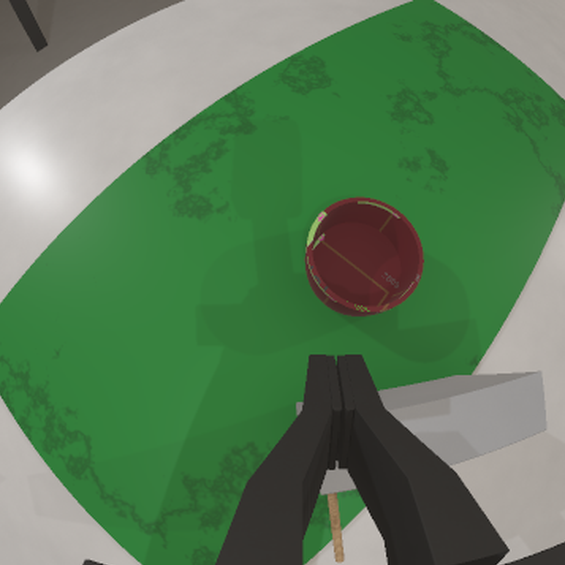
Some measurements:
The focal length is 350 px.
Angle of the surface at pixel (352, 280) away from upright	90 degrees
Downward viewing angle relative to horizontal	75 degrees
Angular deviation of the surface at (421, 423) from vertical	90 degrees
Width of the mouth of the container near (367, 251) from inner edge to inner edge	6.3 cm
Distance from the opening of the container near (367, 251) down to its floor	2.6 cm
